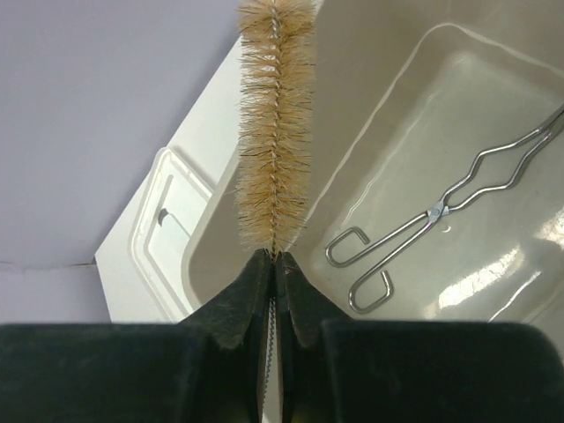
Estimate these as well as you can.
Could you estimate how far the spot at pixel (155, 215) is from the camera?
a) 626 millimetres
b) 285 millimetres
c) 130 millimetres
a) 626 millimetres
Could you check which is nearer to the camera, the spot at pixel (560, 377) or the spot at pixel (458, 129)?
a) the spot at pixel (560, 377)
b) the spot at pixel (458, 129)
a) the spot at pixel (560, 377)
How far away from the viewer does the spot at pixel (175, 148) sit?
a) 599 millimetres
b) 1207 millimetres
a) 599 millimetres
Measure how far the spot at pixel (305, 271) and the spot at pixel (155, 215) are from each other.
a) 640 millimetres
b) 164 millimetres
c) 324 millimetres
c) 324 millimetres
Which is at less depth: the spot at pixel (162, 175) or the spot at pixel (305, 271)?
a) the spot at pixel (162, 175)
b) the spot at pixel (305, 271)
b) the spot at pixel (305, 271)
